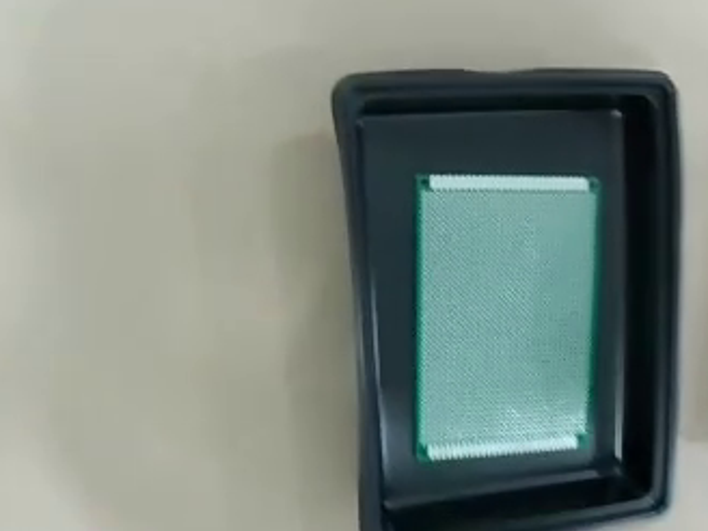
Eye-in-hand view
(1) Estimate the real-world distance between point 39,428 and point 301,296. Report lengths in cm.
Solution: 12.4 centimeters
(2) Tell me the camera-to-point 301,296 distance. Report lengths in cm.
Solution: 31.1 centimeters
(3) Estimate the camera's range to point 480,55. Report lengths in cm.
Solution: 30.7 centimeters
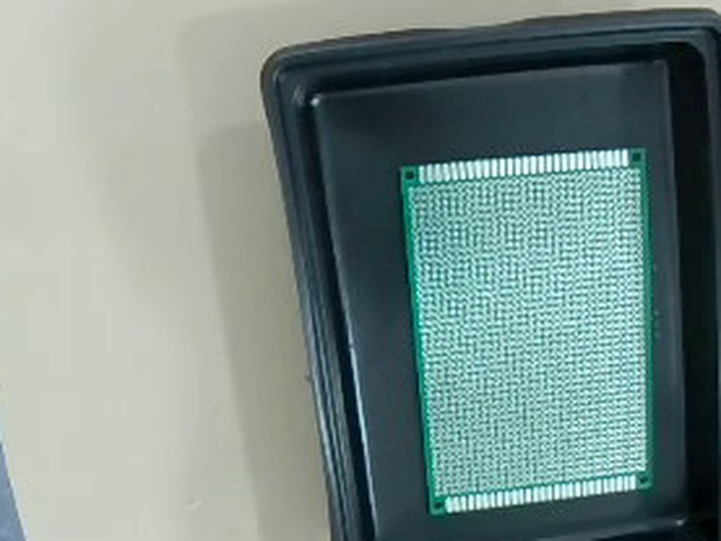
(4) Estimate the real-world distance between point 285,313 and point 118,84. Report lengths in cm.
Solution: 9.1 centimeters
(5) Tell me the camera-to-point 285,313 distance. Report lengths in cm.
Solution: 30.2 centimeters
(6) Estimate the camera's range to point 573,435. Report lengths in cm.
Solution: 30.9 centimeters
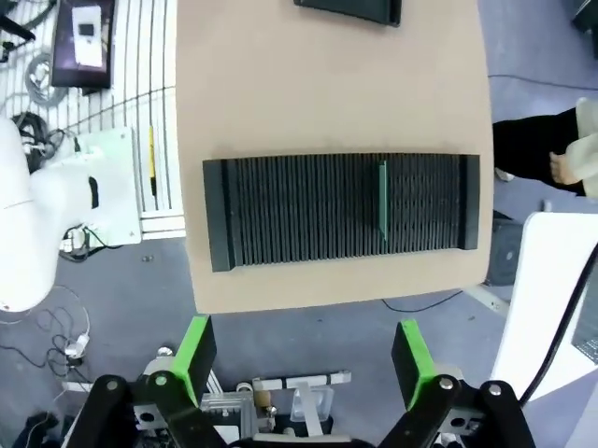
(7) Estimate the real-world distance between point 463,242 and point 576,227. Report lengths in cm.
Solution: 44.9 centimeters
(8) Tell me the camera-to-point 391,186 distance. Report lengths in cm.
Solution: 55.6 centimeters
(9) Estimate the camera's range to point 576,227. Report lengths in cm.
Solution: 67.4 centimeters
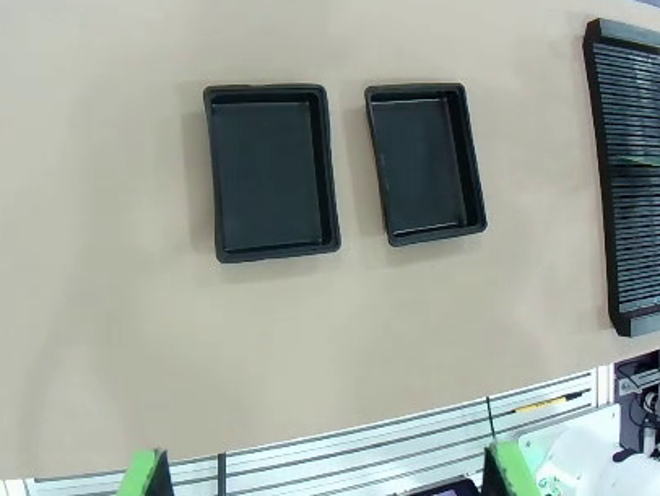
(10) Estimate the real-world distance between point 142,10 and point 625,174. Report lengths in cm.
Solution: 71.0 centimeters
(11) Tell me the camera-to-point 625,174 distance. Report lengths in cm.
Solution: 81.2 centimeters
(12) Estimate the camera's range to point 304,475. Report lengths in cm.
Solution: 81.0 centimeters
